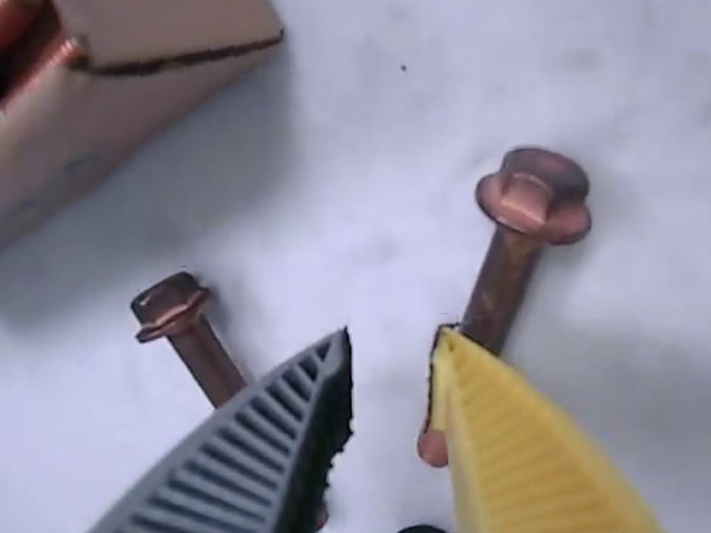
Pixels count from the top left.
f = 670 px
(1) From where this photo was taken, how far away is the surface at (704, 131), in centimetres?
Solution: Around 10.6 centimetres.
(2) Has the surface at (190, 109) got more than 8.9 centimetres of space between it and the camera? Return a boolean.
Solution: True
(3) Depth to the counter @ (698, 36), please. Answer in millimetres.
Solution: Around 101 millimetres.
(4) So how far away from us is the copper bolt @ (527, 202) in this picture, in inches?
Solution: Around 4.2 inches.
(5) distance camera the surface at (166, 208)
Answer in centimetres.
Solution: Around 16.5 centimetres.
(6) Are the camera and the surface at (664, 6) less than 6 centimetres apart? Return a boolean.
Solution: False
